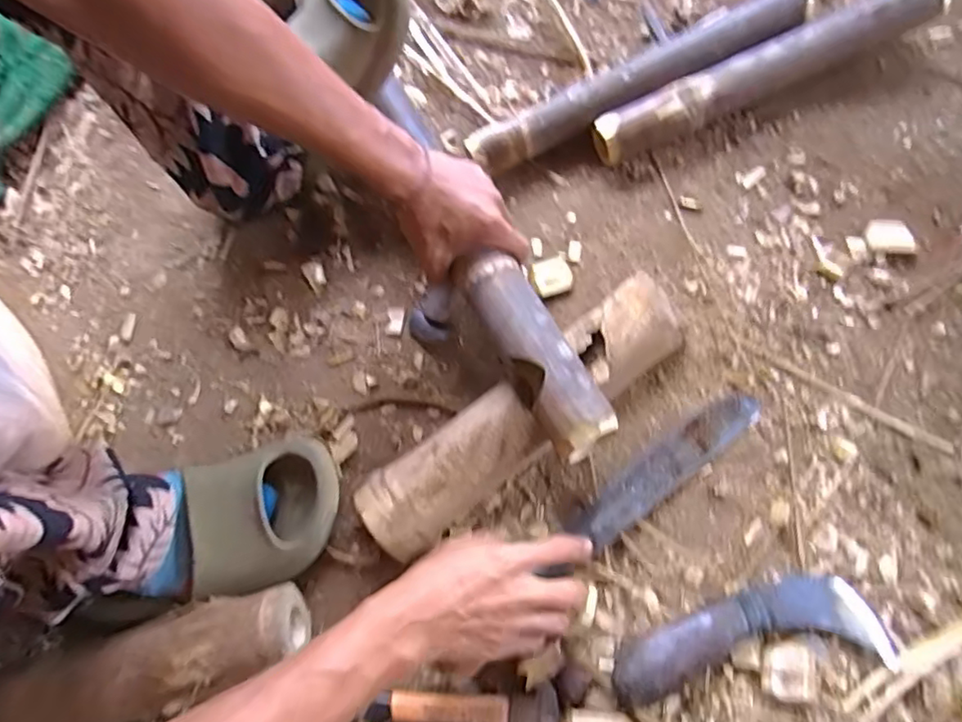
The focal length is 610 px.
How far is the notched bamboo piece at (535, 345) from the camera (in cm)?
49.5
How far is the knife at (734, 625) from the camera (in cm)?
48.0
